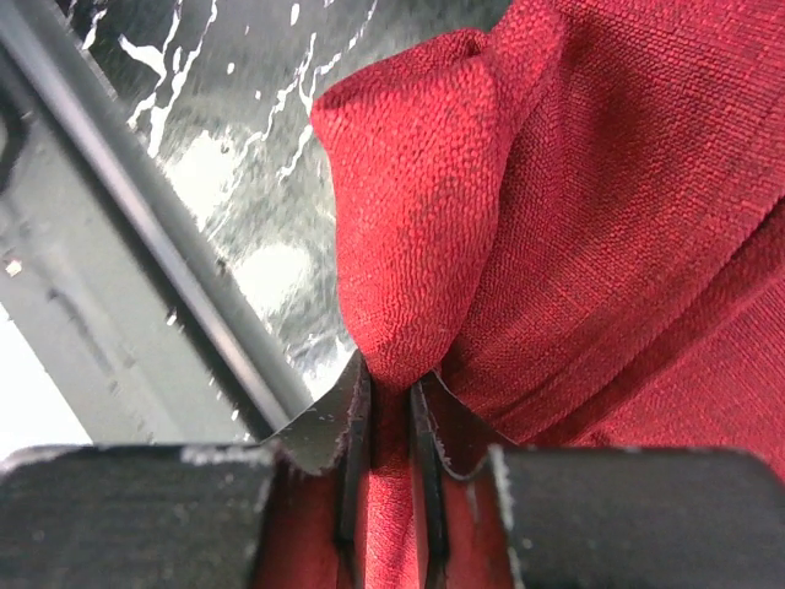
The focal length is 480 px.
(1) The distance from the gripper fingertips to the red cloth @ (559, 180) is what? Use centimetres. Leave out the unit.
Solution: 7.2
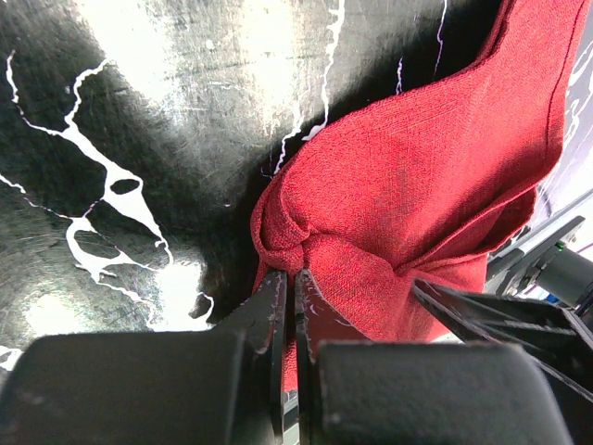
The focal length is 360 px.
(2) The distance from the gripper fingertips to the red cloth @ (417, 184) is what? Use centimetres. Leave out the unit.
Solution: 7.3
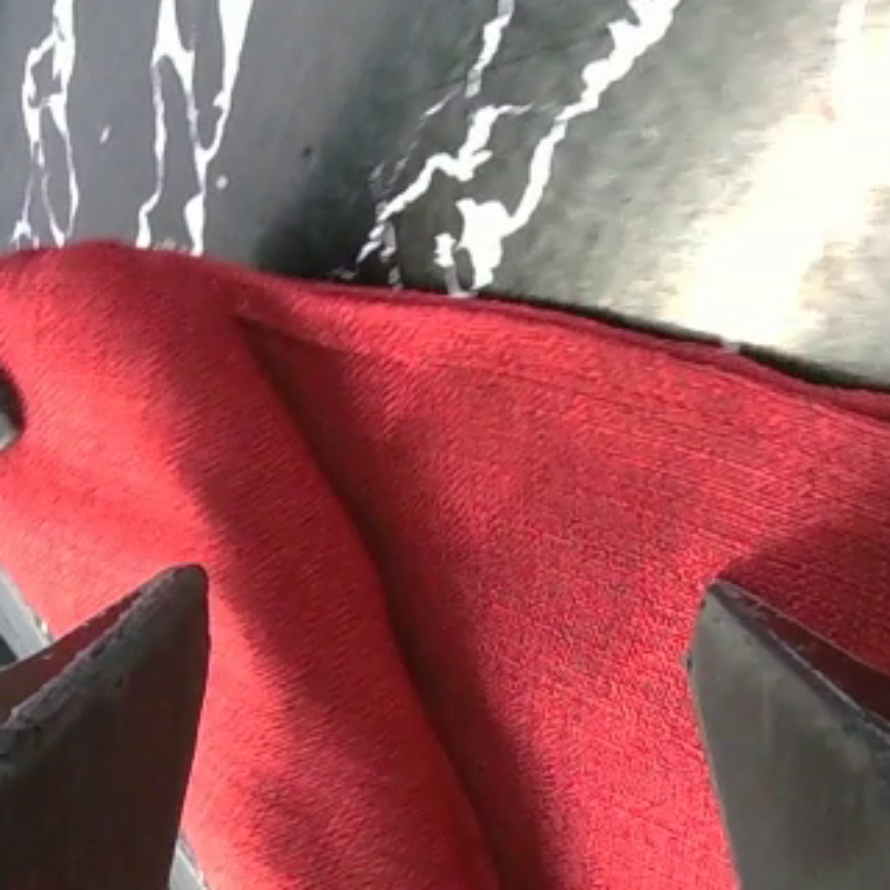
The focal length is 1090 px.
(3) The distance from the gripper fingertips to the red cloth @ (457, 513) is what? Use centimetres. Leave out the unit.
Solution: 2.8
